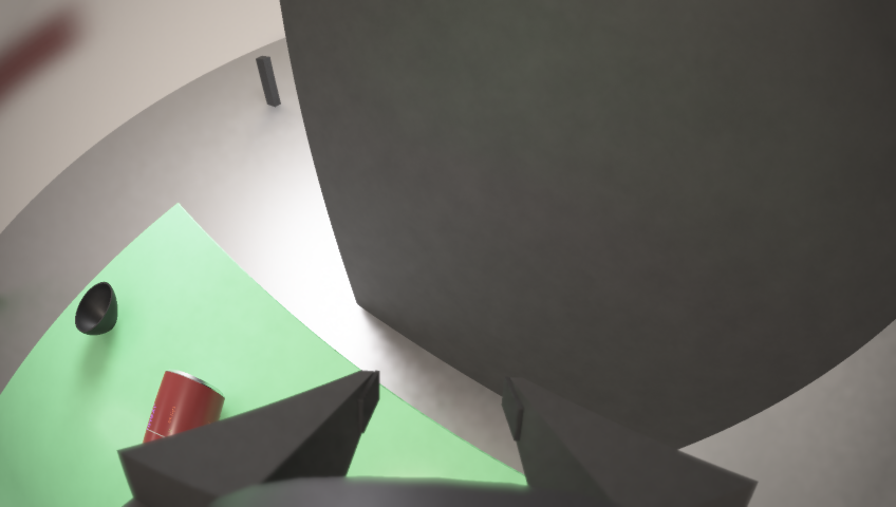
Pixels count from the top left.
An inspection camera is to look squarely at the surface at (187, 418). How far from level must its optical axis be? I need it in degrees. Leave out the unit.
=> 46
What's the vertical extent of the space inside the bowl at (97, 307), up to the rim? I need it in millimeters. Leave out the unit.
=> 41
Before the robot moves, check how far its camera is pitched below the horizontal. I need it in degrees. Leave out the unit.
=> 50
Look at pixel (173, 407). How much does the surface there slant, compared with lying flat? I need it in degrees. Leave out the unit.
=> 17
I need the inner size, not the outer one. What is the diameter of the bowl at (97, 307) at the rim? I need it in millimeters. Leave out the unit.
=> 84
